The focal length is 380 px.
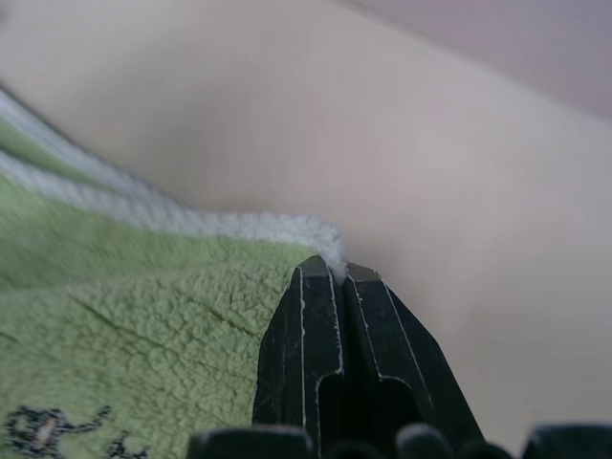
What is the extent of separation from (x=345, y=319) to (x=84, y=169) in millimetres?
105

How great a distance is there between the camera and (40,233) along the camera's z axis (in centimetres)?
11.1

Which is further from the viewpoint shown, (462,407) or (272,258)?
(272,258)

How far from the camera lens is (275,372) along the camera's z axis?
0.204ft

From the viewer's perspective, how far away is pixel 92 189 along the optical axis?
121mm

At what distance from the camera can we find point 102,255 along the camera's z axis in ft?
0.348

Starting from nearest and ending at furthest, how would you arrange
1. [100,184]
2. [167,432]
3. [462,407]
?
[462,407] < [167,432] < [100,184]

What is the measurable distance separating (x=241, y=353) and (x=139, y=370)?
0.079 feet

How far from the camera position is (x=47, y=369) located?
0.288 feet

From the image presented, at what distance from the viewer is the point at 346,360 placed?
6.1cm

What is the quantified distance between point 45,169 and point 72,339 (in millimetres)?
67

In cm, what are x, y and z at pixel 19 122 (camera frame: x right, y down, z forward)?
(-10.8, -4.1, 14.3)

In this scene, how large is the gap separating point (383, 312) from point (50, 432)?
0.275 ft

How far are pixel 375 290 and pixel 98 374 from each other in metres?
0.068

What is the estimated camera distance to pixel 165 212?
113 millimetres

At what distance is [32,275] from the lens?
0.103 m

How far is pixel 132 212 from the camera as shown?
11.4cm

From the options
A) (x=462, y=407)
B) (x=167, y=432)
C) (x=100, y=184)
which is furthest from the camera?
(x=100, y=184)

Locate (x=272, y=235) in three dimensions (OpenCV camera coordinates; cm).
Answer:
(-0.8, 0.2, 10.8)

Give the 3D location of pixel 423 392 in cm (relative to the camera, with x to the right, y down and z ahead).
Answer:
(1.9, 2.5, 5.8)

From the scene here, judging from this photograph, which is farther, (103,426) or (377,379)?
(103,426)

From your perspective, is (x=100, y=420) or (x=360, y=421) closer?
(x=360, y=421)
